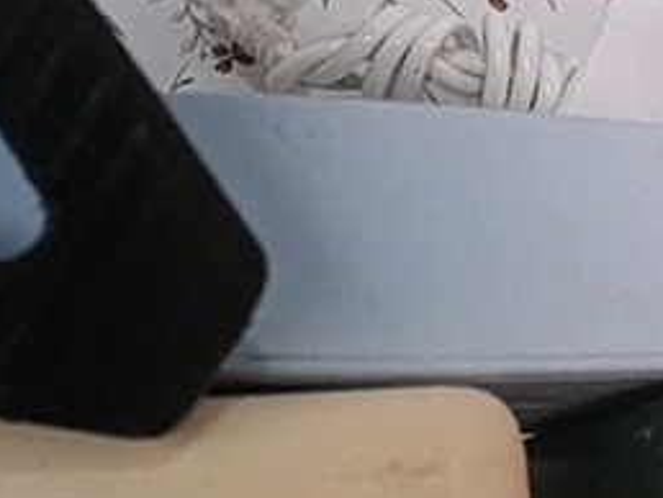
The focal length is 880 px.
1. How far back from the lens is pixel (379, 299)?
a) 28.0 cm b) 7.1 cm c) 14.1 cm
b) 7.1 cm
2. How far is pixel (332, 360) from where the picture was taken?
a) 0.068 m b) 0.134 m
a) 0.068 m
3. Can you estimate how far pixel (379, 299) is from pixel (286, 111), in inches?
0.7 in.
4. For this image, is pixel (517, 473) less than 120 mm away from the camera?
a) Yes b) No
a) Yes
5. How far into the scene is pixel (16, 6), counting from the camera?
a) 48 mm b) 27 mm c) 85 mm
a) 48 mm
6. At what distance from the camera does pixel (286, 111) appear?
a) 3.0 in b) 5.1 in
a) 3.0 in
